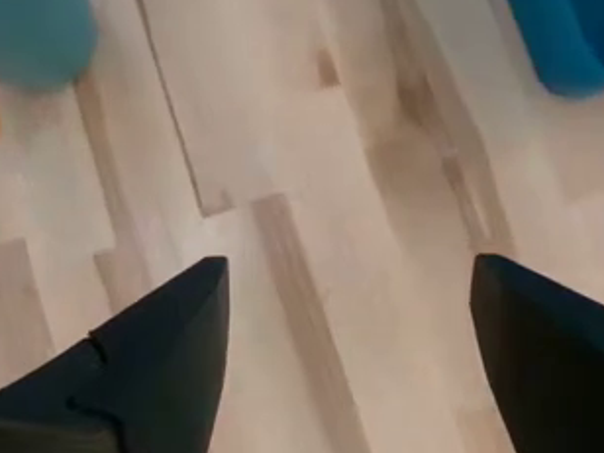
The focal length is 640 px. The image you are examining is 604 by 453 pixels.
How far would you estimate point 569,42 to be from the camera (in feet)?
0.89

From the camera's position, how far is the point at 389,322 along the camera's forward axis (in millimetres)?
317

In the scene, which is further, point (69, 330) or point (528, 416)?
point (69, 330)

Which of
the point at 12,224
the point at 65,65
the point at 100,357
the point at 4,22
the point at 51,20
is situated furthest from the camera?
the point at 12,224

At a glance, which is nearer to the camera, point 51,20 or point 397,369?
point 51,20

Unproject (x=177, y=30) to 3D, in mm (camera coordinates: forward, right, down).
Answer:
(326, -65, -102)

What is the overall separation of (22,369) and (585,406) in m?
0.30

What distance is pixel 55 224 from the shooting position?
0.32m

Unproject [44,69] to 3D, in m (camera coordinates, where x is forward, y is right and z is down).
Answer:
(0.284, -0.116, -0.071)

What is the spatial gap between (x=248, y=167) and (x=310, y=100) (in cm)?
4.7

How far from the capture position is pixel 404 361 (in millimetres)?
316

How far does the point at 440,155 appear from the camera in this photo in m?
0.32

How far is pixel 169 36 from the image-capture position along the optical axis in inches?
12.81

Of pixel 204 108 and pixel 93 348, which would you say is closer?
pixel 93 348

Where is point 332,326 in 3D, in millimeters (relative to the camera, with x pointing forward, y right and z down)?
(317, 15, 48)

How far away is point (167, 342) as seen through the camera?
7.6 cm

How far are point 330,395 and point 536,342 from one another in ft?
0.79

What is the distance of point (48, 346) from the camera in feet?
1.03

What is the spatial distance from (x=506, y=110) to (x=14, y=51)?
0.23 m

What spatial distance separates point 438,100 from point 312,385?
15.5cm

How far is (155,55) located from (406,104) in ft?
0.43

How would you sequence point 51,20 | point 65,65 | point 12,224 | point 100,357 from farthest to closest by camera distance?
point 12,224 > point 65,65 > point 51,20 > point 100,357

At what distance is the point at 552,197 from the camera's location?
32.1cm
